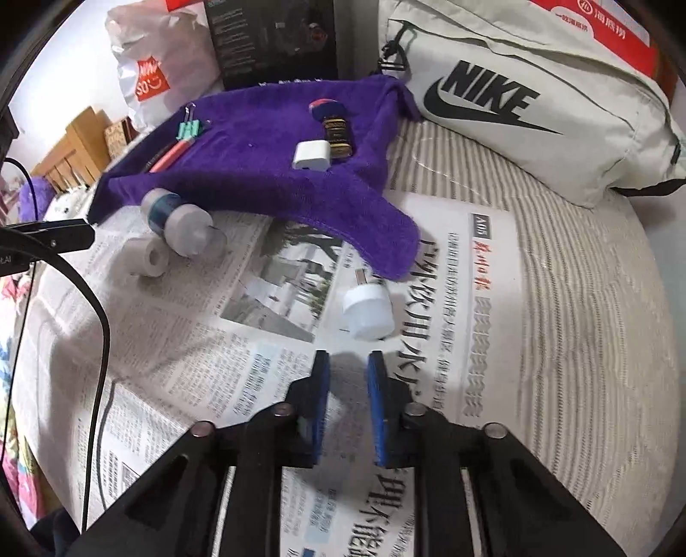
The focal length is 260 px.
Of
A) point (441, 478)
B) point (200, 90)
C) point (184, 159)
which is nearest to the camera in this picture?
point (441, 478)

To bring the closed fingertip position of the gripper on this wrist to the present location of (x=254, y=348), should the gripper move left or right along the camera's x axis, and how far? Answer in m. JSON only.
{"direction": "left", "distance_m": 0.052}

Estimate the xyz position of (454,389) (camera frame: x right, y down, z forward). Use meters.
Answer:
(0.053, 0.049, 0.118)

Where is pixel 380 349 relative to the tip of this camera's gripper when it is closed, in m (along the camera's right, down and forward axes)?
(0.015, -0.007, 0.003)

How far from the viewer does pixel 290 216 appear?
0.175 m

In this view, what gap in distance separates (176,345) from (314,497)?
11.7cm

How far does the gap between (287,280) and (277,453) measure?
111mm

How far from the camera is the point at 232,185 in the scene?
6.45 inches

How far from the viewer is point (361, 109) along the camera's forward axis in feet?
0.810

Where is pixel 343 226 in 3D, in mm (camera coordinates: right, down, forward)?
(-4, -40, 158)

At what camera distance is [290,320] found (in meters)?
0.143

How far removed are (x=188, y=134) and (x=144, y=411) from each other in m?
0.342

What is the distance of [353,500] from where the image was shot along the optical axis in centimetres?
9.1

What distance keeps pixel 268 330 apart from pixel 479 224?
150 mm

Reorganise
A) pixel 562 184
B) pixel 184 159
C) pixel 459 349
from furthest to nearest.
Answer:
pixel 184 159, pixel 562 184, pixel 459 349

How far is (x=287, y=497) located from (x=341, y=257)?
137 millimetres

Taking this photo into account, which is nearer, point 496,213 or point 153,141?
point 496,213

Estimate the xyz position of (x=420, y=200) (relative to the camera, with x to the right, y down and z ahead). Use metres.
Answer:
(0.052, -0.066, 0.178)

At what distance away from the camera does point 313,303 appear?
0.483 ft

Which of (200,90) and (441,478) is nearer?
(441,478)

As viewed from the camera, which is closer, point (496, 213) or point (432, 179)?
point (496, 213)

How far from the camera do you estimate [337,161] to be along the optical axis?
20.4 cm

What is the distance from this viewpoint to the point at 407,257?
138mm

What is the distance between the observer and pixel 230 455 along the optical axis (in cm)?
6.0

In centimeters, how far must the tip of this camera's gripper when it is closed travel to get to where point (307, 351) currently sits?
2.4

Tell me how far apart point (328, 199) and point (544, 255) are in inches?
6.38

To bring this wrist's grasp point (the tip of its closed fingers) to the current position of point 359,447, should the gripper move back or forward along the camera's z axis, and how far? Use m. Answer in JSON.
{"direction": "back", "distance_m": 0.025}
